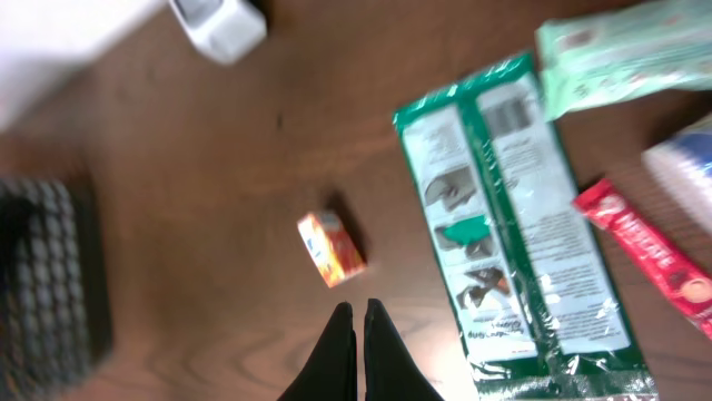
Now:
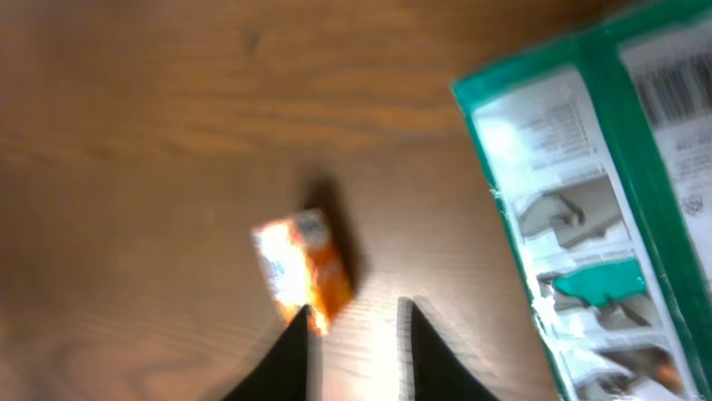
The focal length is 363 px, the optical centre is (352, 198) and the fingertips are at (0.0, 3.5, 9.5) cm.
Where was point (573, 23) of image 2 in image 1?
[452, 80]
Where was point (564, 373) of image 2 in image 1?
[451, 288]
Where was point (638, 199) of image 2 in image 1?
[484, 179]
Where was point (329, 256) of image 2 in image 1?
[341, 236]
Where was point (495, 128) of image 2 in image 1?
[412, 140]
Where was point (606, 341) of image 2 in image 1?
[470, 266]
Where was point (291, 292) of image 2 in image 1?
[320, 257]
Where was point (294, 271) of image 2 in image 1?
[319, 243]
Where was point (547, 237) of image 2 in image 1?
[439, 205]
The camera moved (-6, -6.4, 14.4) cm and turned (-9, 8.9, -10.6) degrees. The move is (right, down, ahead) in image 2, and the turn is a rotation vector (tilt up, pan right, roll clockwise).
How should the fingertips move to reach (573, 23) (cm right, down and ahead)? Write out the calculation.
Same point in image 1: (452, 80)
Lens distortion: small
Corrected for the turn = (452, 80) rotated by (9, -8.9, 10.6) degrees = (423, 35)
Disparity in x = 423 − 573 = -150 px
Pixels from centre = 423 − 352 = 71 px
Depth = (focal length × move right − pixels from centre × move ahead) / disparity = (363 × (-6) − 71 × 14.4) / (-150) = (-2178 − 1022.4) / (-150) = -3200.4 / (-150) = 21.3 cm
Right of the camera ≈ 13.2 cm
Down from the camera ≈ -10.4 cm
From the fingertips = (right, down, depth) − fingertips = (13.2, -10.4, 21.3) − (0.0, 3.5, 9.5) = (13.2, -13.9, 11.8) cm
Is that point where the fingertips would close? no
